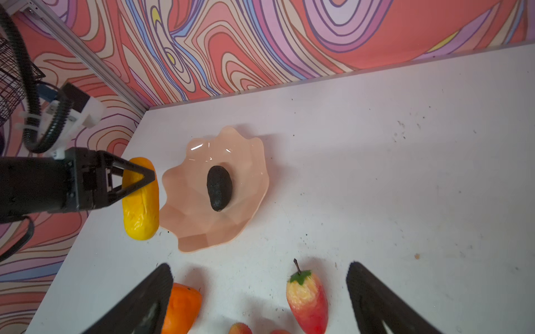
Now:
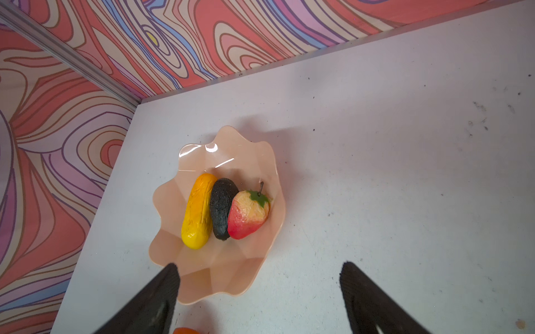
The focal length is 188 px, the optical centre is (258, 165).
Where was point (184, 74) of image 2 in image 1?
[192, 89]
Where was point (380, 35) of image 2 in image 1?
[344, 74]
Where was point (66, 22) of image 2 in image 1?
[101, 38]
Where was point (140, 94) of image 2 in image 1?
[149, 102]
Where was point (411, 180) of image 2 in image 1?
[357, 170]
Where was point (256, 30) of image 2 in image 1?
[254, 61]
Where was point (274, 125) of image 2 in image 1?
[264, 131]
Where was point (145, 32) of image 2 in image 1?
[166, 53]
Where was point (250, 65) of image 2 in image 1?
[247, 87]
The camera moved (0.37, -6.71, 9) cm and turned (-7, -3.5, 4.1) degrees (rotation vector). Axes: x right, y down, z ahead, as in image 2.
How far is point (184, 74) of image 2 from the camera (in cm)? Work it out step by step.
Match in image 1: (192, 89)
Lens distortion: small, but non-square pixels can throw off triangulation
Estimated depth ≈ 56.0 cm
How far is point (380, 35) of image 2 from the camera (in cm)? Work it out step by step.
Match in image 1: (344, 74)
Lens distortion: small, but non-square pixels can throw off triangulation
Estimated depth ≈ 35.3 cm
